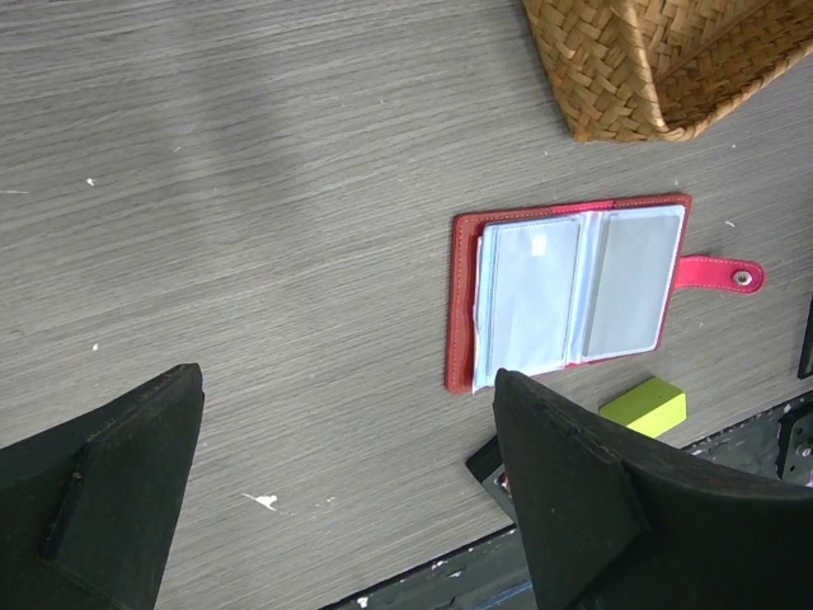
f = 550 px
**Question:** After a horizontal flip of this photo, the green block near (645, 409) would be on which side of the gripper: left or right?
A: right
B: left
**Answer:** B

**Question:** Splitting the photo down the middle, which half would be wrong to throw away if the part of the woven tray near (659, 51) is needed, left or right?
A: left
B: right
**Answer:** B

